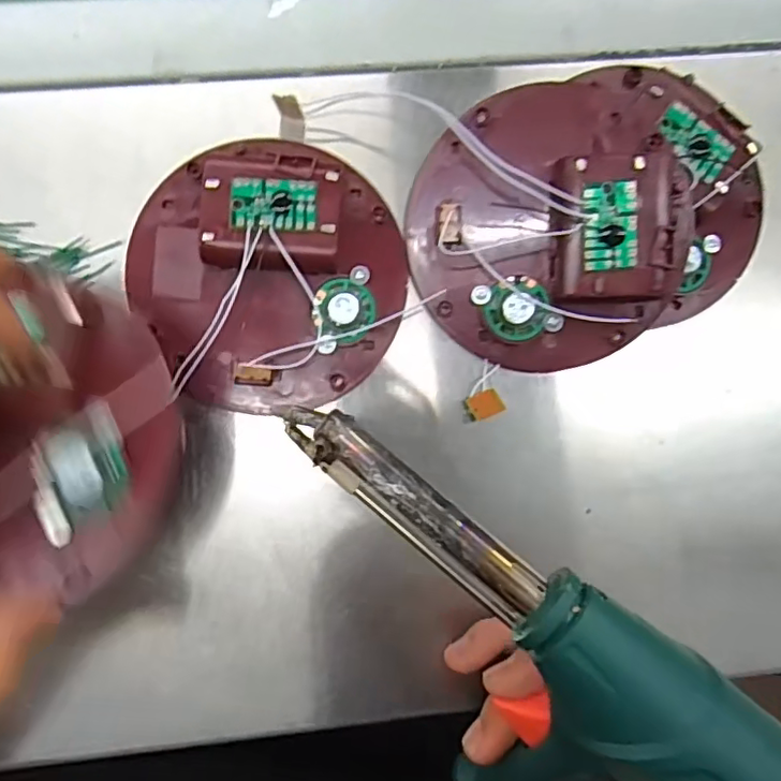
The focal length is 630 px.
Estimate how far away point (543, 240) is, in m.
0.260
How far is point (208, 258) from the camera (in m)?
0.266
